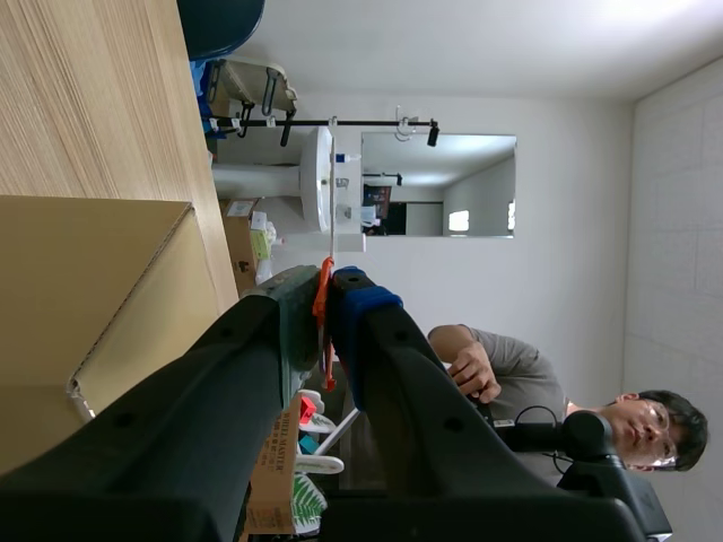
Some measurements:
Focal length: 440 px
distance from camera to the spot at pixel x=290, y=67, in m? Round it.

about 2.06 m

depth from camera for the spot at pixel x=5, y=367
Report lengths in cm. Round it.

about 11 cm

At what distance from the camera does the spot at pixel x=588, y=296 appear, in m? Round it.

about 2.48 m

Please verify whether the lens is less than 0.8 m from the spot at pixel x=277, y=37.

nope

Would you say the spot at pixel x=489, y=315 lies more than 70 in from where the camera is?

yep

